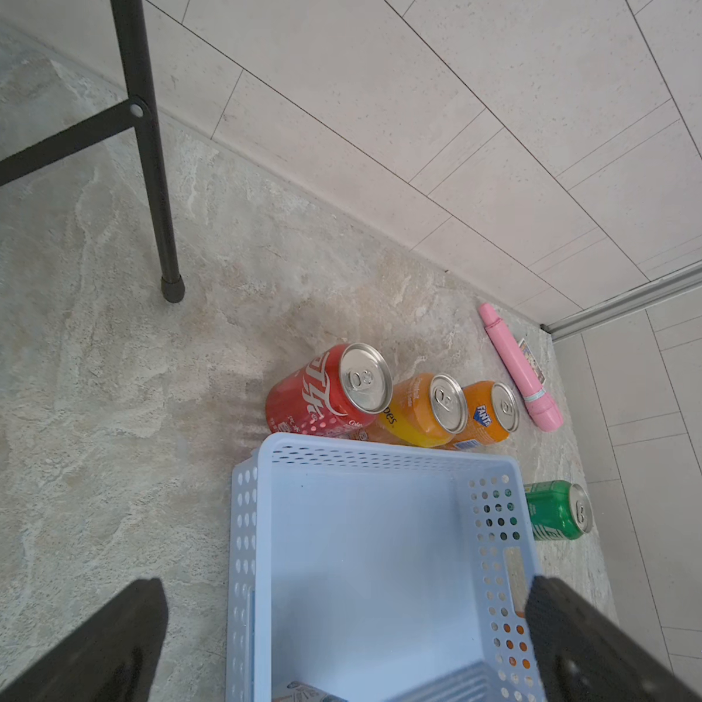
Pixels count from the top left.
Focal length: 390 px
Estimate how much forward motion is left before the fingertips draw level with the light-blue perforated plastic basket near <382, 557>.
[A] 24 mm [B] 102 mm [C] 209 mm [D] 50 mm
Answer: C
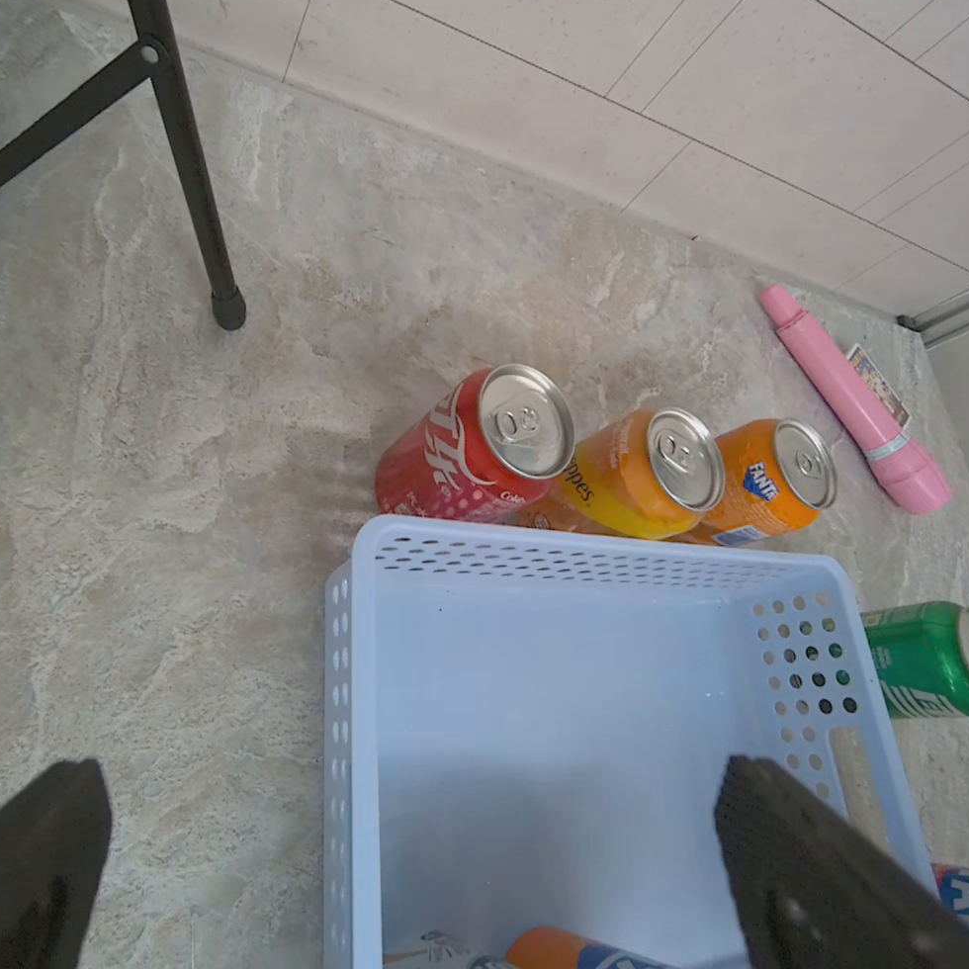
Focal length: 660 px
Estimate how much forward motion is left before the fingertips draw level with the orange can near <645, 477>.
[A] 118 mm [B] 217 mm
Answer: B
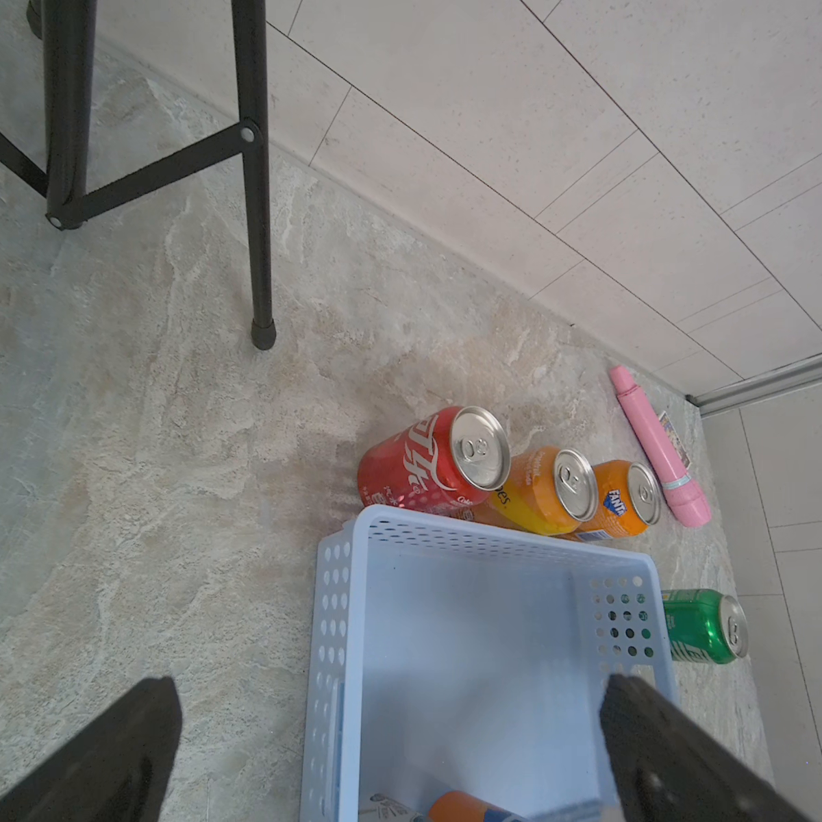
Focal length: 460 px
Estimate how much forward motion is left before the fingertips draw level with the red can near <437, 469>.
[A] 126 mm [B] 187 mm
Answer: B
